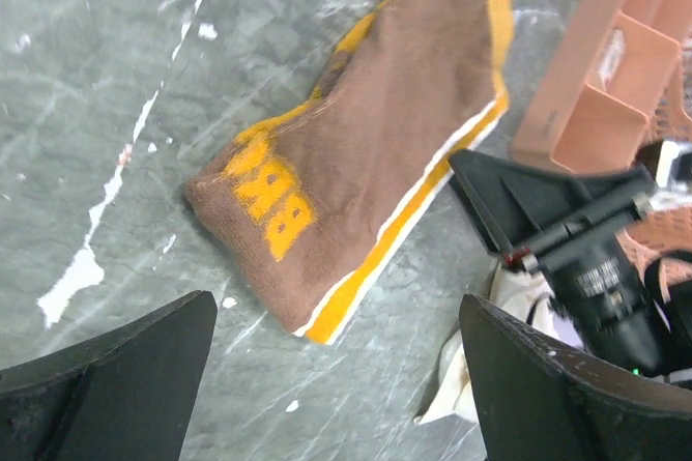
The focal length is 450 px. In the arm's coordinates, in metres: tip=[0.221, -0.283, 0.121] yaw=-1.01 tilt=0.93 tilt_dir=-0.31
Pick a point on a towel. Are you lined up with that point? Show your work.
Towel: pixel (314, 192)
Where the gripper would land if lowered straight down: (179, 230)
Gap right in the picture: about 0.065 m
Gap up in the picture: about 0.015 m
Picture right, in the arm's axes = (cos(yaw), sin(yaw)) = (cos(-1.01), sin(-1.01)) = (0.532, -0.847)
Picture up, in the arm's axes = (-sin(yaw), cos(yaw)) = (0.847, 0.532)
Move = gap right * picture right + gap up * picture up = 0.065 * (0.532, -0.847) + 0.015 * (0.847, 0.532) = (0.047, -0.047) m
Target = tip + move = (0.221, -0.283) + (0.047, -0.047) = (0.268, -0.330) m
Length of the move = sqrt(0.047^2 + (-0.047)^2) = 0.066 m
Lined up (within 0.02 m)? 0.066 >= 0.02, so no
